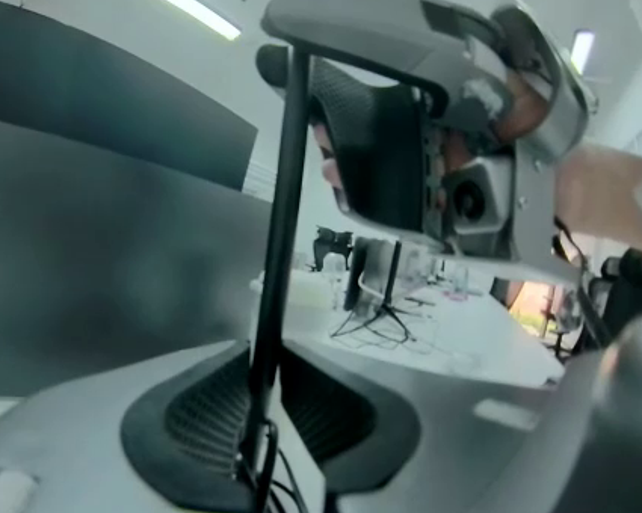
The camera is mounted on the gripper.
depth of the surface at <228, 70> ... 2431 mm
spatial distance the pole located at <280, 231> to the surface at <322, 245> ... 2286 mm
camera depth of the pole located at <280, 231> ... 92 mm
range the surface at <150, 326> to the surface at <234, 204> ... 177 mm
